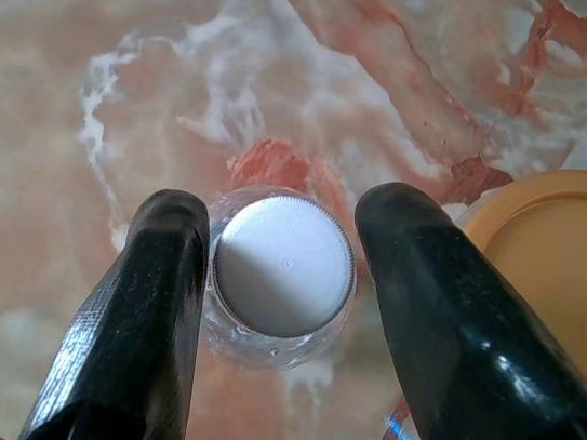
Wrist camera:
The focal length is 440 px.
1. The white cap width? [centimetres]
3.0 cm
